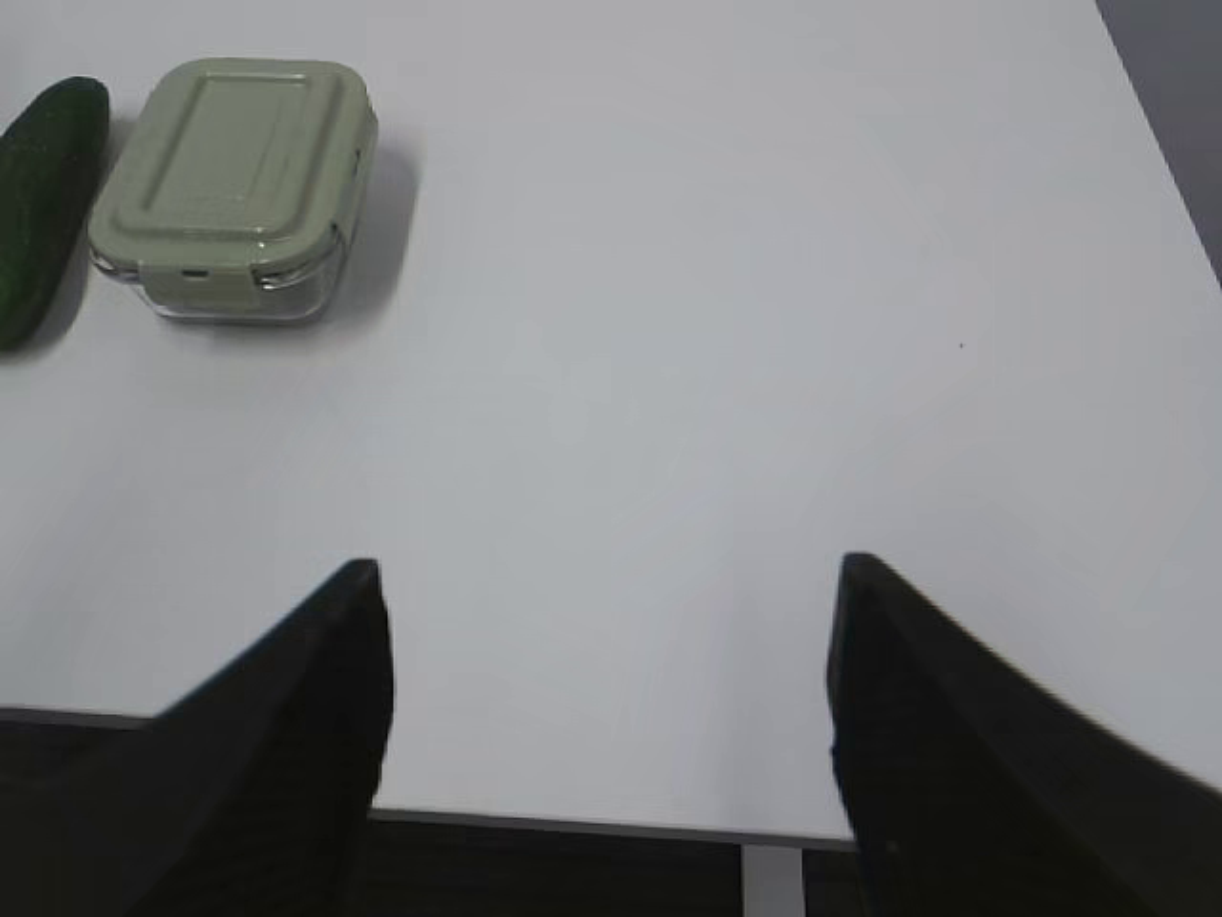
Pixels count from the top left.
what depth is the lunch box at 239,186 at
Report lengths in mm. 413
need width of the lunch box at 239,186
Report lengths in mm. 110
